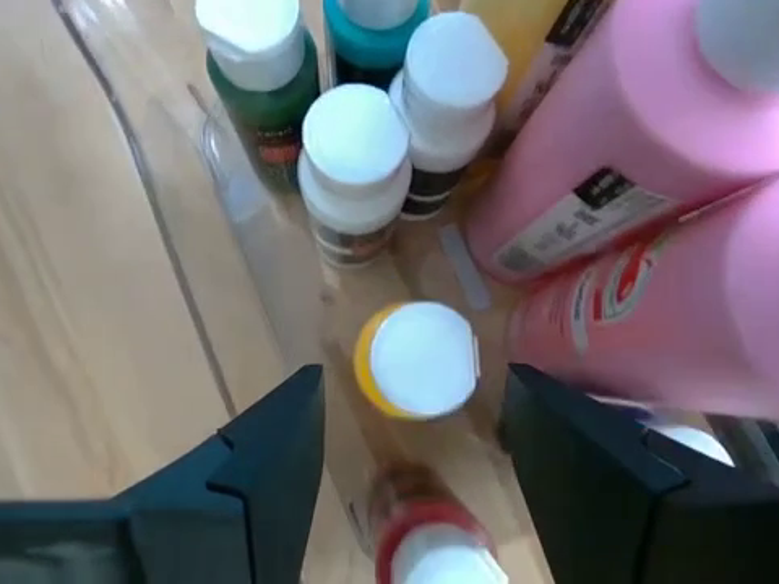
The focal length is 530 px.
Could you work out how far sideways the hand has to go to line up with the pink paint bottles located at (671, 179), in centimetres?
The lateral move that lines the hand up with the pink paint bottles located at (671, 179) is 5 centimetres right.

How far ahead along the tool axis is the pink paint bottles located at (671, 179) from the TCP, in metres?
In the pointing direction, the distance still to close between the jaws and the pink paint bottles located at (671, 179) is 0.01 metres.

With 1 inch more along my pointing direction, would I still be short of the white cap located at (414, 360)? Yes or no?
no

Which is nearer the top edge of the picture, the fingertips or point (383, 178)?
Point (383, 178) is nearer the top of the picture than the fingertips.

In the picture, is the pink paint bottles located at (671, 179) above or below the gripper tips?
In the picture, the pink paint bottles located at (671, 179) is above the gripper tips.

